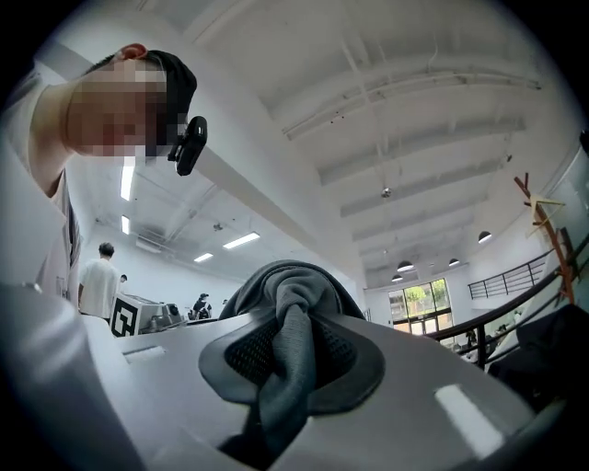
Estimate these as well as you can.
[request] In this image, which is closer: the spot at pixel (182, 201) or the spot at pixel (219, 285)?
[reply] That's the spot at pixel (182, 201).
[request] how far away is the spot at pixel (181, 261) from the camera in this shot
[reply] The depth is 4.55 meters.
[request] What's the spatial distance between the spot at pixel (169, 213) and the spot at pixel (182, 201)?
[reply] approx 0.93 meters
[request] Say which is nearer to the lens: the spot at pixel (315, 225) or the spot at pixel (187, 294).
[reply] That would be the spot at pixel (315, 225).
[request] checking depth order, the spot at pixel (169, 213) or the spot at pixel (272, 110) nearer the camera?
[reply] The spot at pixel (272, 110).
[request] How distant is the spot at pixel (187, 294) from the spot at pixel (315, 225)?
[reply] About 5.57 meters.
